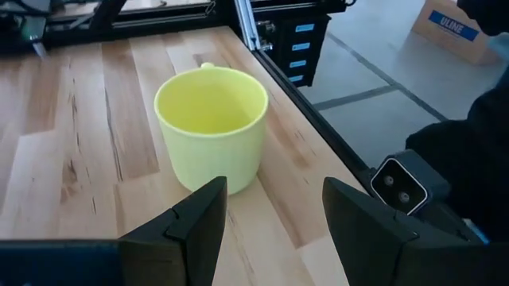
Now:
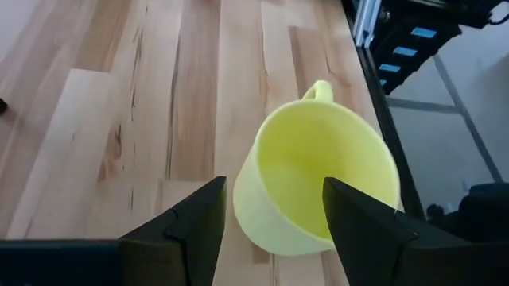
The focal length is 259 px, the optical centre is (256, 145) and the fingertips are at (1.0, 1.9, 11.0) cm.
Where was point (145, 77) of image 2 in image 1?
[84, 121]
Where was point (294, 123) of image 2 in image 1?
[191, 91]
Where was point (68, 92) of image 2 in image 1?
[21, 152]
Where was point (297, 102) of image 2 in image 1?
[185, 73]
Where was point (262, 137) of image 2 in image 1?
[160, 105]
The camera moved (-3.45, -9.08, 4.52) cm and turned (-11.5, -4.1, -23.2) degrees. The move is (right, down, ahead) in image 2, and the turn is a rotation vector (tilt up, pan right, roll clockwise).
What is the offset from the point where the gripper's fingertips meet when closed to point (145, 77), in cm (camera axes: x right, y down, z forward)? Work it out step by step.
In image 1: (84, 121)
Lens distortion: small
Corrected for the turn = (84, 121) rotated by (11.5, 4.1, 23.2) degrees = (133, 5)
Disparity in y = 5 - 77 = -72 px
Pixels from centre = 5 - 145 = -140 px
Depth = (focal length * move down - pixels from centre * move ahead) / disparity = (259 * (-9.08) - (-140) * 4.52) / (-72) = (-2351.72 - (-632.8)) / (-72) = -1718.92 / (-72) = 23.9 cm
Right of the camera ≈ -10.4 cm
Down from the camera ≈ -6.3 cm
Offset = (right, down, depth) - fingertips = (-10.4, -6.3, 23.9) - (1.0, 1.9, 11.0) = (-11.4, -8.2, 12.9) cm
Is that point where the fingertips would close? no
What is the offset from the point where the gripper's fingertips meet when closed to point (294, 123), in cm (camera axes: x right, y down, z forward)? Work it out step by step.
In image 1: (191, 91)
Lens distortion: small
Corrected for the turn = (191, 91) rotated by (11.5, 4.1, 23.2) degrees = (245, 17)
Disparity in y = 17 - 123 = -106 px
Pixels from centre = 17 - 145 = -128 px
Depth = (focal length * move down - pixels from centre * move ahead) / disparity = (259 * (-9.08) - (-128) * 4.52) / (-106) = (-2351.72 - (-578.56)) / (-106) = -1773.16 / (-106) = 16.7 cm
Right of the camera = (x - centre x) * depth / focal length = (294 - 256) * 16.7 / 259 = 2.5 cm
Down from the camera = (y - centre y) * depth / focal length = (123 - 145) * 16.7 / 259 = -1.4 cm
Offset = (right, down, depth) - fingertips = (2.5, -1.4, 16.7) - (1.0, 1.9, 11.0) = (1.5, -3.3, 5.7) cm
Is that point where the fingertips would close? no
